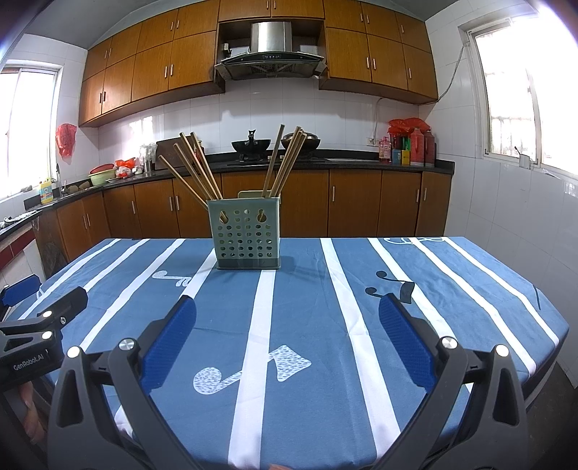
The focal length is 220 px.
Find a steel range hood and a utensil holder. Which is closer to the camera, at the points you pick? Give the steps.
Steel range hood: at (271, 58), depth ≈ 127.8 cm
Utensil holder: at (245, 242), depth ≈ 41.3 cm
Comparison: 41.3 < 127.8
Closer to the camera: utensil holder
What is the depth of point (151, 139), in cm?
180.1
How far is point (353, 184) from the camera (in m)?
1.543
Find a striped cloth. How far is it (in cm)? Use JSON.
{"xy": [288, 371], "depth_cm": 21.6}
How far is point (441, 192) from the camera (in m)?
1.592
